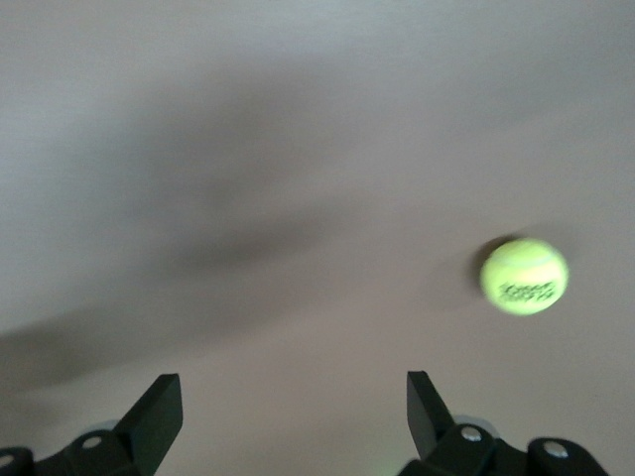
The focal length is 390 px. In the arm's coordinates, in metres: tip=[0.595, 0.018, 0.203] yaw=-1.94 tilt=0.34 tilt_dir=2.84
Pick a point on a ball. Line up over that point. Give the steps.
Ball: at (525, 276)
Going straight down, the gripper lands at: (300, 202)
Offset right in the picture ≈ 0.198 m
Offset up in the picture ≈ -0.053 m
Picture right, in the arm's axes = (cos(yaw), sin(yaw)) = (cos(-1.94), sin(-1.94)) = (-0.361, -0.933)
Picture up, in the arm's axes = (-sin(yaw), cos(yaw)) = (0.933, -0.361)
Move = offset right × picture right + offset up × picture up = 0.198 × (-0.361, -0.933) + (-0.053) × (0.933, -0.361) = (-0.121, -0.166) m
New position = tip + move = (0.595, 0.018) + (-0.121, -0.166) = (0.474, -0.148) m
Distance to move = √((-0.121)² + (-0.166)²) = 0.205 m
Lined up already (within 0.02 m)? 0.205 ≥ 0.02, so no
